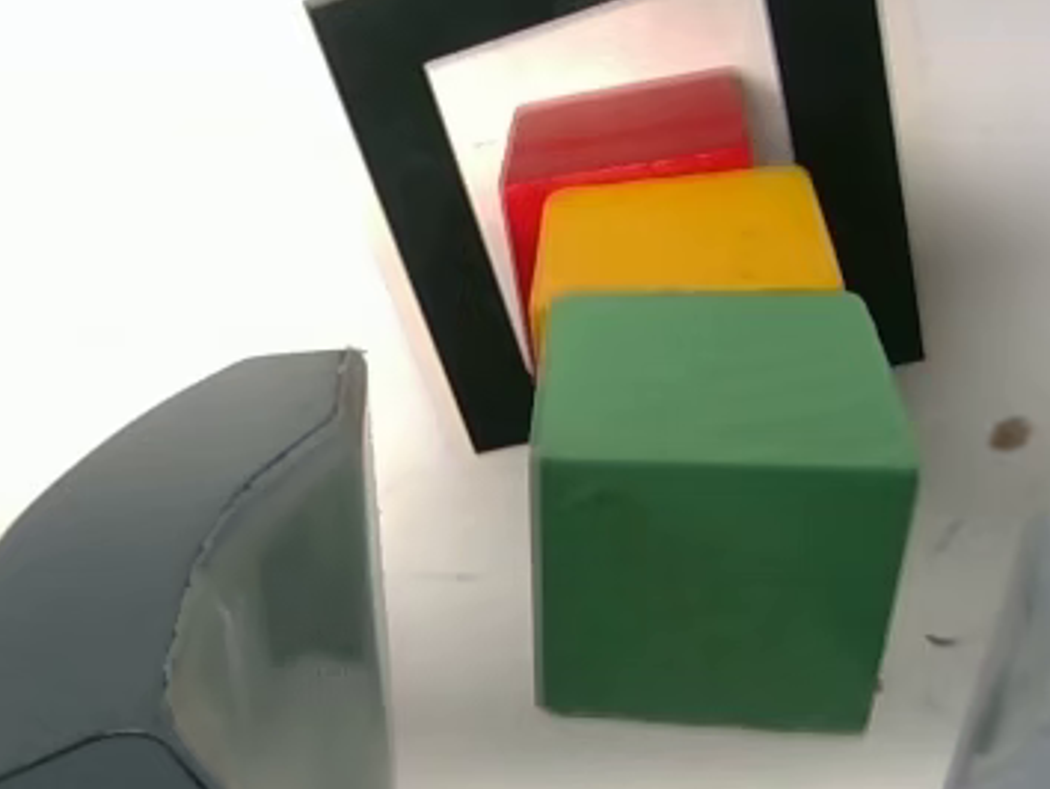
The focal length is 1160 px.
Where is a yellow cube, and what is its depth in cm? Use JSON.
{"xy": [728, 229], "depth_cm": 16.4}
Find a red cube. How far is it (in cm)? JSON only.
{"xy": [668, 126], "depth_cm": 19.5}
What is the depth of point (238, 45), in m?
0.23
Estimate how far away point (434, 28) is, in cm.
21.7
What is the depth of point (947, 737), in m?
0.29
